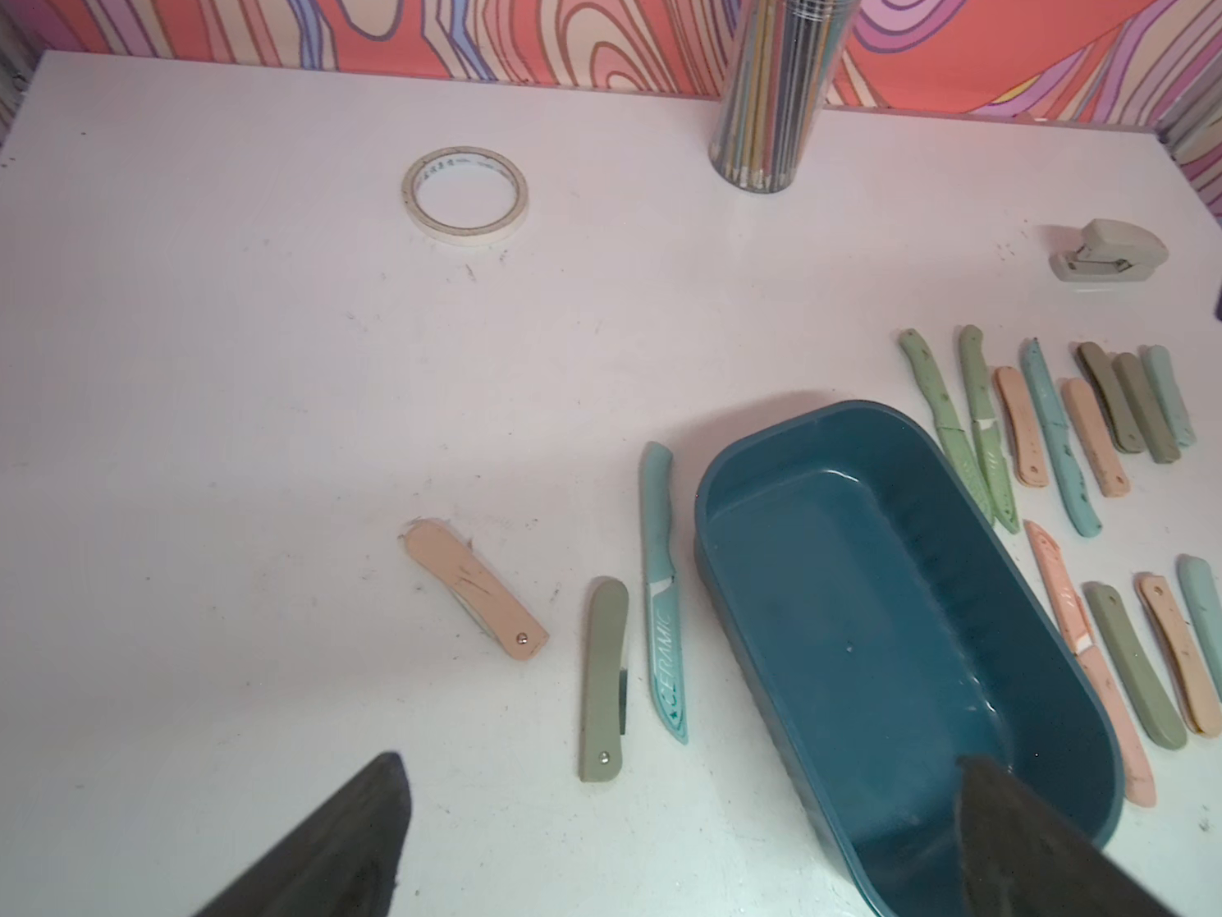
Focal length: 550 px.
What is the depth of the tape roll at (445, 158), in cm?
40.4
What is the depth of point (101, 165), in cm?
38.5
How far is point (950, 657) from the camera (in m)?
0.341
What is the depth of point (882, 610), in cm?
34.7
